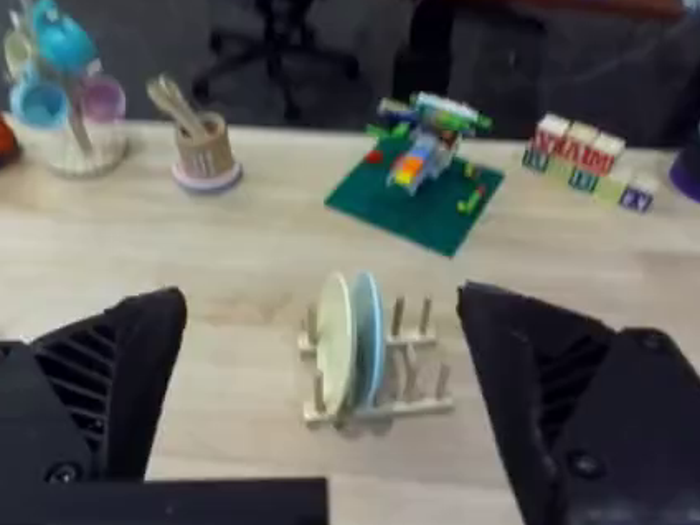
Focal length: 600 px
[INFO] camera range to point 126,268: 62 cm
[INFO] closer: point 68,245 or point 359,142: point 68,245
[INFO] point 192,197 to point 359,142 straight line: 22 cm
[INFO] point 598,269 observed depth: 64 cm
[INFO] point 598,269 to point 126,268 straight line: 49 cm
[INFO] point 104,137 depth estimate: 75 cm
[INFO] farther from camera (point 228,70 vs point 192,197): point 228,70
